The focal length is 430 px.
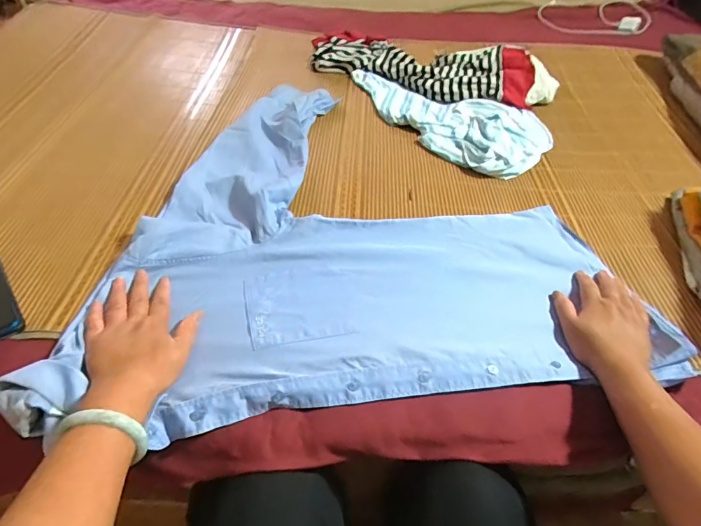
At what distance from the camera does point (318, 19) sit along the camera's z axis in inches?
49.41

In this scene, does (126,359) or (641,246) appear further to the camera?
(641,246)

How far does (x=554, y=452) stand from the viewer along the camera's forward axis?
0.45 m

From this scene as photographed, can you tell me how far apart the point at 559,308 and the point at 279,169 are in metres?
0.48

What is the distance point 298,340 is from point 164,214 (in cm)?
28.5

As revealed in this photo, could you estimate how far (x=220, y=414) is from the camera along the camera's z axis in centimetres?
44.2

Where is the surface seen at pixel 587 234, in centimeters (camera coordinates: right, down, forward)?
(37.9, -4.5, 68.5)

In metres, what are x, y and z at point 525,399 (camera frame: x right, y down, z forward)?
(0.194, 0.151, 0.476)

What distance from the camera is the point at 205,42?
1064 millimetres

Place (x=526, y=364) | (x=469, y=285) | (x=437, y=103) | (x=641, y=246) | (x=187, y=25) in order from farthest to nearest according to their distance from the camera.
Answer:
(x=187, y=25) > (x=437, y=103) > (x=641, y=246) > (x=469, y=285) > (x=526, y=364)

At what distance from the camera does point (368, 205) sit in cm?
68.9

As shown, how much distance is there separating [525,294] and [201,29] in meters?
1.04

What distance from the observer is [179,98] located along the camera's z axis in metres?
0.89

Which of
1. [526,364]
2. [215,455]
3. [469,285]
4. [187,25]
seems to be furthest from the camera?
[187,25]

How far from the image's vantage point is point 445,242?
0.62 meters

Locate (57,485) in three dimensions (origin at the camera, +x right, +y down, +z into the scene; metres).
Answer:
(-0.211, 0.161, 0.308)

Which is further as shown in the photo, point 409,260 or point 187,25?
point 187,25

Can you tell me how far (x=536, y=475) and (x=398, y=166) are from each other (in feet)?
1.70

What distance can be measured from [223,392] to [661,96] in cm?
114.0

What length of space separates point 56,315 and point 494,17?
1405 mm

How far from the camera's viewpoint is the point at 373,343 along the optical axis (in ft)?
1.64

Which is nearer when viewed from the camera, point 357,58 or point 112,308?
point 112,308

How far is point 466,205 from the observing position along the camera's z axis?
2.371 feet
